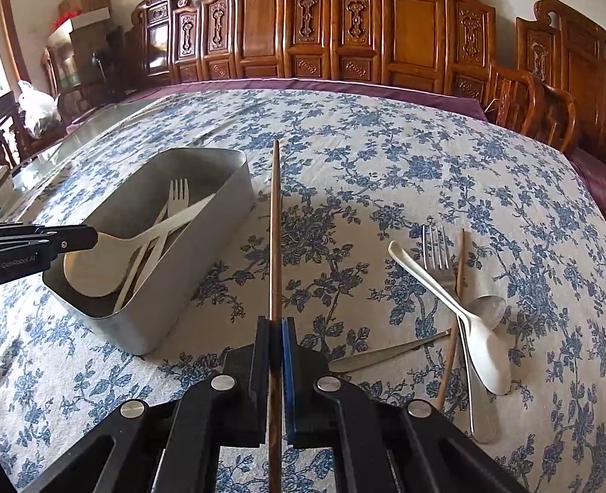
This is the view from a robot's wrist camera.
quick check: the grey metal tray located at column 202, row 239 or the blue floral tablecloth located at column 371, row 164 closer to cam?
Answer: the grey metal tray
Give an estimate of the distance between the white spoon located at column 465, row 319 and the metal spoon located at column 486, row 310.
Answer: about 2.4cm
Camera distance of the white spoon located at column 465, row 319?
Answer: about 17.6cm
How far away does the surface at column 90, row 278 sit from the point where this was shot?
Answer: about 19.2cm
